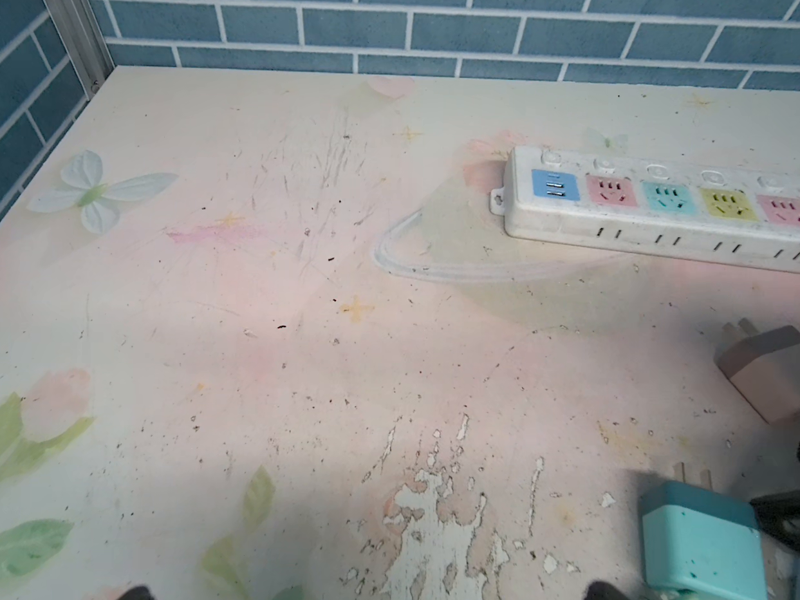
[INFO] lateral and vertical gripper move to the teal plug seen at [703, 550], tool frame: Right by 15 centimeters / down by 7 centimeters.
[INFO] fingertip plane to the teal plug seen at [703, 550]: 7 centimeters.
